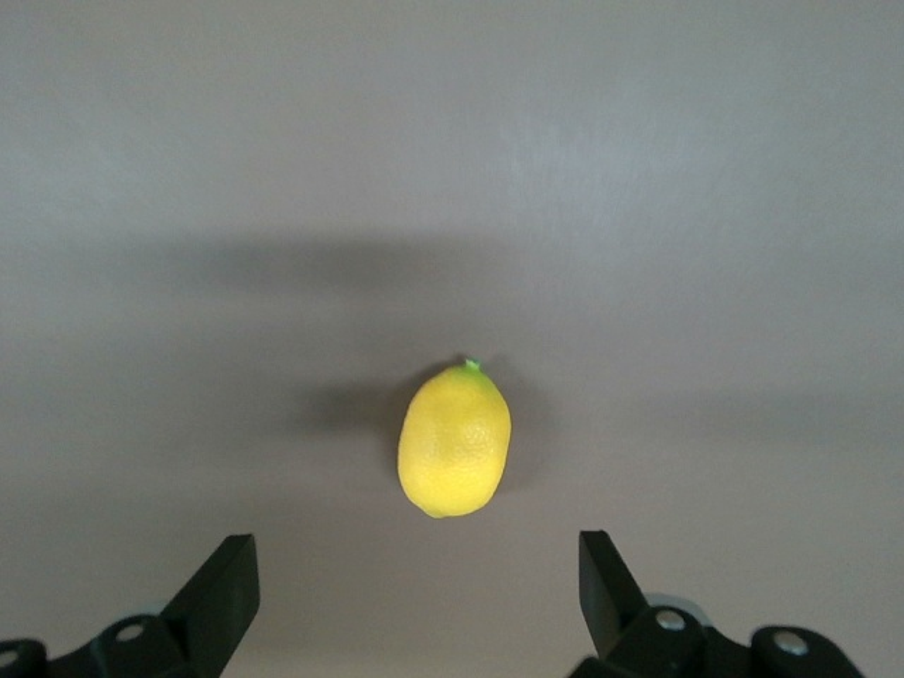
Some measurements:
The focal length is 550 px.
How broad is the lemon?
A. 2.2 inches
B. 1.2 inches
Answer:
A
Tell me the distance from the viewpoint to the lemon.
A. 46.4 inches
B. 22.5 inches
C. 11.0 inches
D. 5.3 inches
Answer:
C
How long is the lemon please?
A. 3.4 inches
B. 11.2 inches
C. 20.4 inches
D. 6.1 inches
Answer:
A
